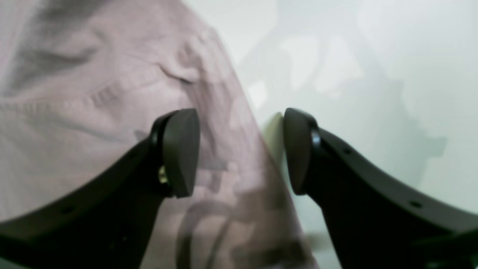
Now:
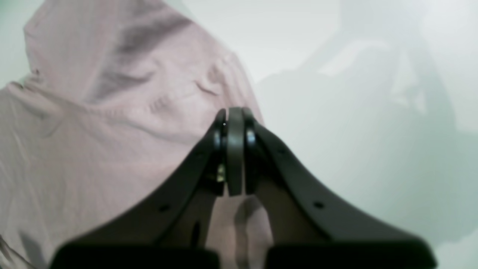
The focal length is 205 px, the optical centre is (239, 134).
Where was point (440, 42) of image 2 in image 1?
[460, 23]
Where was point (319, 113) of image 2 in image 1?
[325, 104]
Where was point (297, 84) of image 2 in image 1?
[300, 70]
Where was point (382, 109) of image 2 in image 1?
[393, 100]
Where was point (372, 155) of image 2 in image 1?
[378, 151]
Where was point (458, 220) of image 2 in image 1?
hidden
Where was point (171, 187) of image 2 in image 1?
on the gripper
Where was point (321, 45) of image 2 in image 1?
[331, 19]
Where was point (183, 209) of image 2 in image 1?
on the gripper
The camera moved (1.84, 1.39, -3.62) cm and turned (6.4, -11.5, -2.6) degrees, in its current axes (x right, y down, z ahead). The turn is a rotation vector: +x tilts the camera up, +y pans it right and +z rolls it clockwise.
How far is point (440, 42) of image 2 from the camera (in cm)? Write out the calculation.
Match in image 1: (460, 23)
Lens distortion: too large to triangulate
Estimated depth ≈ 12.4 cm
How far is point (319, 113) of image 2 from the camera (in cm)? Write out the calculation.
Match in image 1: (325, 104)
Lens distortion: small
Without the rotation = (325, 104) rotated by (-6.4, 11.5, 2.6) degrees = (378, 130)
Disparity in x = 378 − 319 = 59 px
Pixels from centre = 378 − 239 = 139 px
Depth = (focal length × move right − pixels from centre × move ahead) / disparity = (205 × 1.84 − 139 × (-3.62)) / 59 = (377.2 − (-503.18)) / 59 = 880.38 / 59 = 14.9 cm
